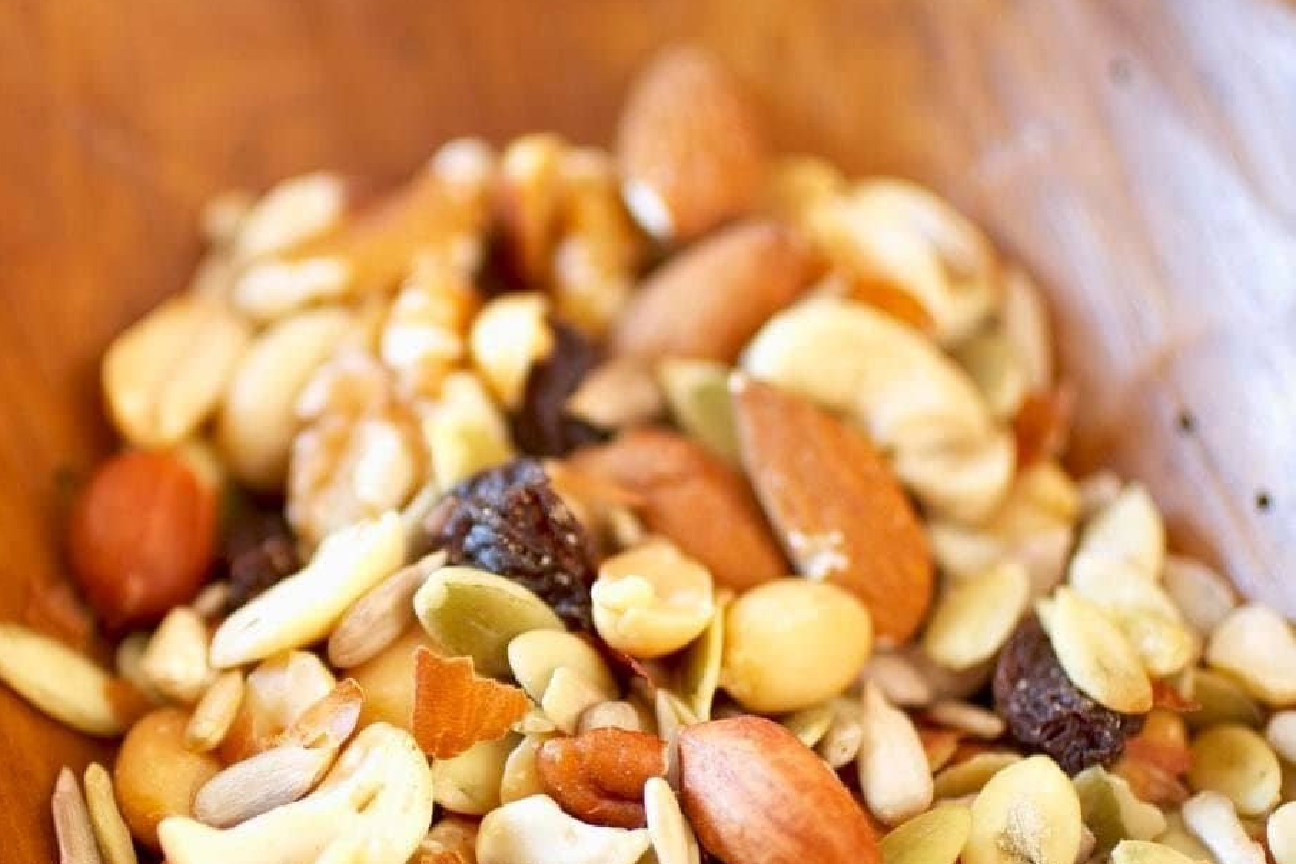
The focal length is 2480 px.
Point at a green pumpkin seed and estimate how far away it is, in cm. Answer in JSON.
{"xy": [481, 615], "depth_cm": 17.3}
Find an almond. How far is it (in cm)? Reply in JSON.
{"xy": [834, 504], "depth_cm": 18.6}
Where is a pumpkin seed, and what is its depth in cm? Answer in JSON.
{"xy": [1022, 834], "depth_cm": 17.0}
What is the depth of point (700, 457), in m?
0.190
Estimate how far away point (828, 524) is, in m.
0.185
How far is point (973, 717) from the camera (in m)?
0.181
